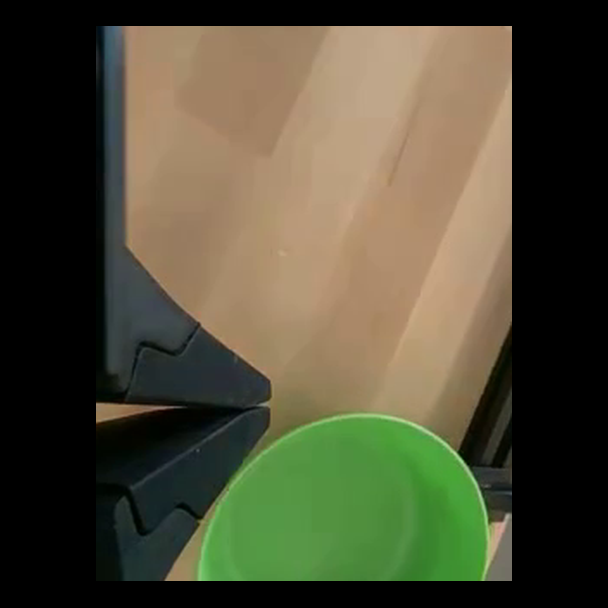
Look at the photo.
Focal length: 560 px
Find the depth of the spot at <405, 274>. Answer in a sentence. It's 26.5 centimeters away.
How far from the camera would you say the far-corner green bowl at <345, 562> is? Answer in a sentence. That's 25.6 centimeters.
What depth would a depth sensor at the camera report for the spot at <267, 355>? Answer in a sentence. The depth is 24.8 centimeters.
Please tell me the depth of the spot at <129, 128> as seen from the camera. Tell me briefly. 23.5 centimeters.
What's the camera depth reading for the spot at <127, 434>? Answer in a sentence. That's 8.5 centimeters.
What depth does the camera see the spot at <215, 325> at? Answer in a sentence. The spot at <215, 325> sits about 24.3 centimeters away.
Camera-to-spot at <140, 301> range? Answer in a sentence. It's 6.1 centimeters away.
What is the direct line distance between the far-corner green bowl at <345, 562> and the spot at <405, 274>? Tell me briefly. About 14.0 centimeters.
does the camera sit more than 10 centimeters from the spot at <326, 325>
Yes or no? yes
